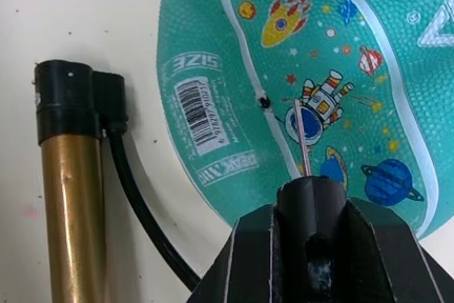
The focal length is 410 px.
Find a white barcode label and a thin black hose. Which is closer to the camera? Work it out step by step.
White barcode label: at (208, 134), depth: about 17.1 cm
Thin black hose: at (172, 258), depth: about 21.5 cm
Depths: 17.1 < 21.5
Closer to the camera: white barcode label
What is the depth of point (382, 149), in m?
0.161
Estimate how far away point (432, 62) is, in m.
0.164
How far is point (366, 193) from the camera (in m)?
0.163
